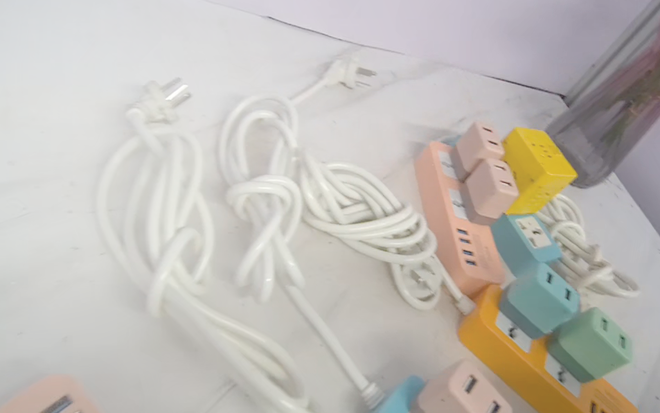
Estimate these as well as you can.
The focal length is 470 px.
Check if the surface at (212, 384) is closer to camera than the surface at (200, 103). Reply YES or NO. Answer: YES
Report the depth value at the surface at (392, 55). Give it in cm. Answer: 63.5cm
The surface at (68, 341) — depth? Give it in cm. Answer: 26.7cm
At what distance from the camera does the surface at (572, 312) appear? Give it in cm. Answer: 35.1cm
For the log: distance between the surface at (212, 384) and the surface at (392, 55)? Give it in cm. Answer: 48.3cm
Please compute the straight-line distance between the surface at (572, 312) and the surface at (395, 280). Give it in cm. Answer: 13.7cm
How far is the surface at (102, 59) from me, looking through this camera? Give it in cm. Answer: 40.5cm
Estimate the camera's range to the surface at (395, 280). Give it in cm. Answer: 38.2cm
